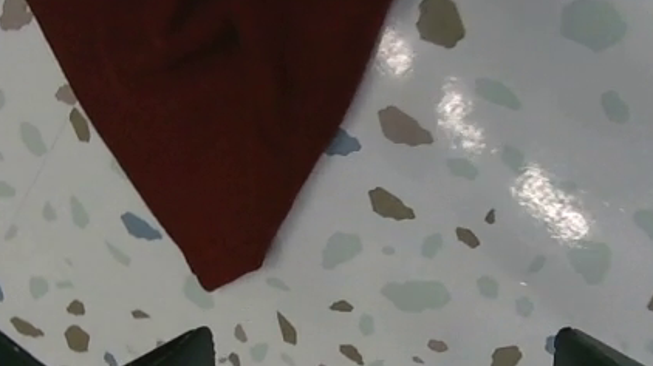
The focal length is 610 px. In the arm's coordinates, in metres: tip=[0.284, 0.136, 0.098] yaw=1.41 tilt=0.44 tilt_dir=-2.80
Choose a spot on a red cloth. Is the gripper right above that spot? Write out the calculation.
Red cloth: at (209, 17)
Going straight down, the gripper lands at: (438, 206)
Offset right in the picture ~ -0.080 m
Offset up in the picture ~ 0.065 m
Picture right, in the arm's axes = (cos(yaw), sin(yaw)) = (cos(1.41), sin(1.41)) = (0.160, 0.987)
Picture up, in the arm's axes = (-sin(yaw), cos(yaw)) = (-0.987, 0.160)
Move = offset right * picture right + offset up * picture up = -0.080 * (0.160, 0.987) + 0.065 * (-0.987, 0.160) = (-0.077, -0.069) m
Goal = tip + move = (0.284, 0.136) + (-0.077, -0.069) = (0.207, 0.067) m
Distance to move = sqrt((-0.077)**2 + (-0.069)**2) = 0.103 m
Lined up (within 0.02 m)? 0.103 >= 0.02, so no
